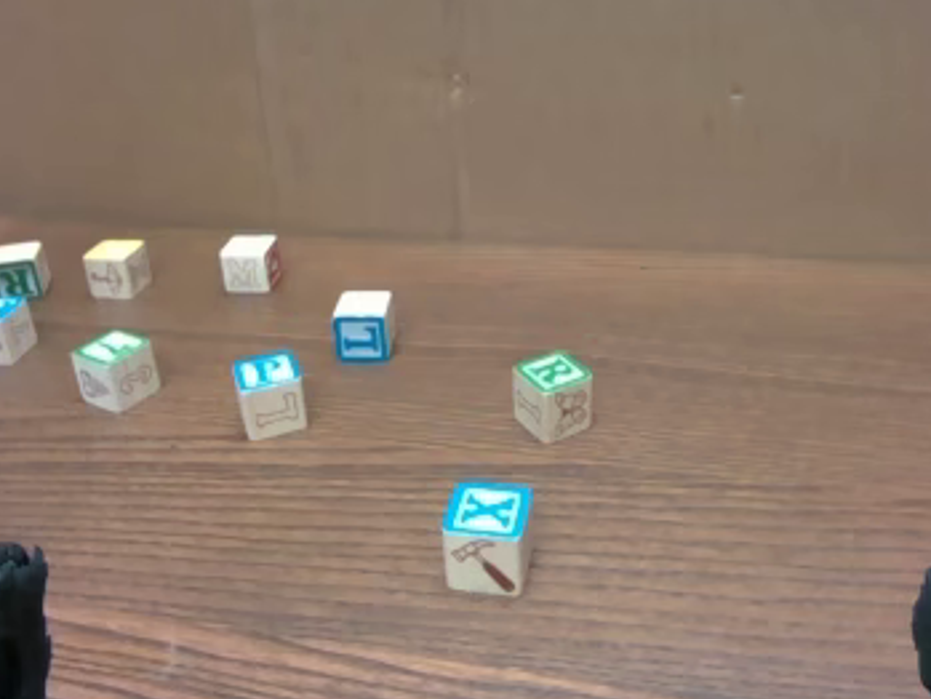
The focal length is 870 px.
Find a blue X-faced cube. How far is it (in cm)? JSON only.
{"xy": [366, 305], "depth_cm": 49.3}
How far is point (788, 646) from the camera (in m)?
0.308
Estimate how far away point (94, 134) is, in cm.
68.4
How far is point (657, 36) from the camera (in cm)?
56.3
